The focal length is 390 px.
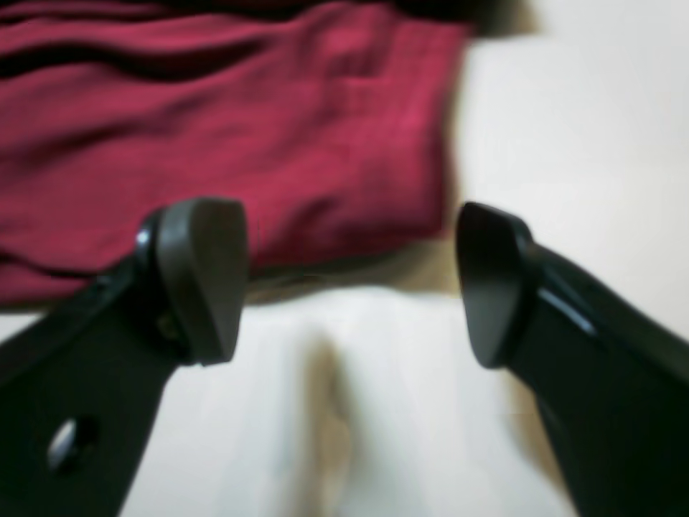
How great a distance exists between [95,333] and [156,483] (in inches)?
4.25

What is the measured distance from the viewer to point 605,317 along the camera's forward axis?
5.9cm

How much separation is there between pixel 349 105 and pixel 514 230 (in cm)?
12.4

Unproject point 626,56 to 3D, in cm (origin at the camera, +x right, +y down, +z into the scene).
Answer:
(12.5, -9.0, 17.1)

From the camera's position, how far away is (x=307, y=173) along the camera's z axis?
16.8 cm

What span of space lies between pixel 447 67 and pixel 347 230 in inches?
3.55

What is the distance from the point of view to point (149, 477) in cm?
14.1

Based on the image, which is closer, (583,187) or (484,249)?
(484,249)

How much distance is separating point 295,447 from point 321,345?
37 millimetres

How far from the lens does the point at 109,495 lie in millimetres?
63

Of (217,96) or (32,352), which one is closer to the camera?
(32,352)

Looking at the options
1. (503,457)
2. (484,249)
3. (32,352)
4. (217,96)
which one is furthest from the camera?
(217,96)

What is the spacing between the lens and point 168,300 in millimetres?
75

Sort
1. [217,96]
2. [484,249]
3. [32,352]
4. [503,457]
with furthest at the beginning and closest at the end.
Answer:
[217,96]
[503,457]
[484,249]
[32,352]

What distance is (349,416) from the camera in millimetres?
141

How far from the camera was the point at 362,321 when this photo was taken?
0.15 metres

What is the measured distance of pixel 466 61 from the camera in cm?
17.7

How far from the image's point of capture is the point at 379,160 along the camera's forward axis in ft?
0.52

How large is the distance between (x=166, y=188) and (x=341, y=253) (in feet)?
0.30

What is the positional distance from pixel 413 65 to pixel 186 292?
154 millimetres

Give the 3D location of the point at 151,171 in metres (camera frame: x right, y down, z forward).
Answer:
(-0.091, -0.041, 0.187)

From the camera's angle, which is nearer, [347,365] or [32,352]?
[32,352]

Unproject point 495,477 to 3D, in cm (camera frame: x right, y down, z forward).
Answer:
(5.2, 7.5, 13.3)
